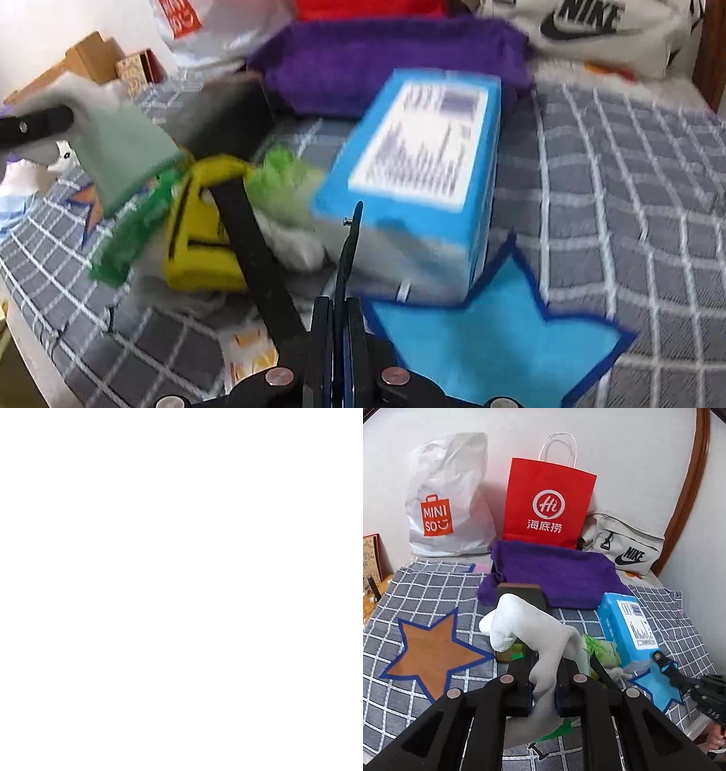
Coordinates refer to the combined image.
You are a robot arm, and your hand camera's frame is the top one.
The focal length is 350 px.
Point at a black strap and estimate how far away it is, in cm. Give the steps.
Position in the image: (256, 247)
Opposite edges: (244, 278), (279, 264)
Span in pixels = √((279 - 244)² + (278 - 264)²) = 38 px
True span ≈ 2.2 cm
Distance = focal length × true span / span in pixels = 350 × 2.2 / 38 = 20.3 cm
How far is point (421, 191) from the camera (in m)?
0.176
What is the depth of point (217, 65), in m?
0.536
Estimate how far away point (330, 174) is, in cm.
20.2
